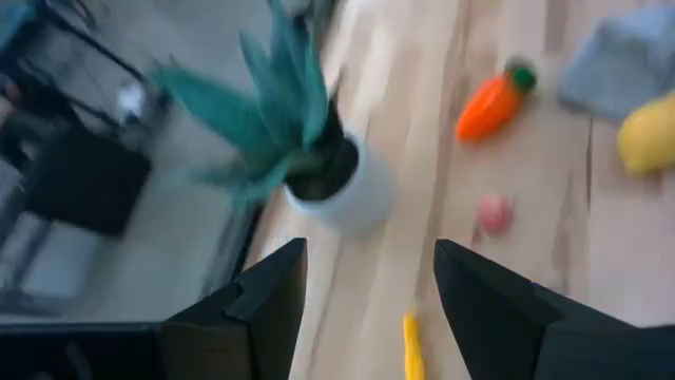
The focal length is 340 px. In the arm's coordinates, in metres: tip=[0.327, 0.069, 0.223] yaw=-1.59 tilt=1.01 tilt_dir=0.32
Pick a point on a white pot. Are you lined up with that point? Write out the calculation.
White pot: pixel (352, 211)
Going straight down, the gripper lands at: (487, 349)
Error right in the image: about -0.094 m
Error up in the image: about 0.130 m
Image right, in the arm's axes = (cos(yaw), sin(yaw)) = (cos(-1.59), sin(-1.59)) = (-0.019, -1.000)
Image up, in the arm's axes = (-sin(yaw), cos(yaw)) = (1.000, -0.019)
Move = error right * image right + error up * image up = -0.094 * (-0.019, -1.000) + 0.130 * (1.000, -0.019) = (0.132, 0.092) m
Goal = tip + move = (0.327, 0.069) + (0.132, 0.092) = (0.459, 0.161) m
Distance to move = sqrt(0.132^2 + 0.092^2) = 0.161 m
Lined up (within 0.02 m)? 0.161 >= 0.02, so no
